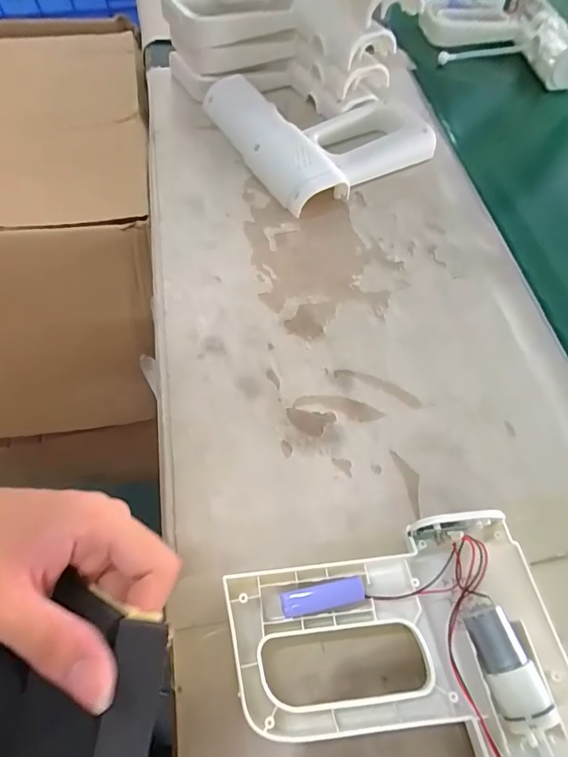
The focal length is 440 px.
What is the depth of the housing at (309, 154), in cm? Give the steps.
Edge pixels: (202, 107), (435, 149)
Actual span ~ 26.2 cm
Span in the image = sqrt((435 - 202)**2 + (149 - 107)**2) = 237 px
Distance = focal length * actual span / span in the image = 440 * 26.2 / 237 = 48.6 cm
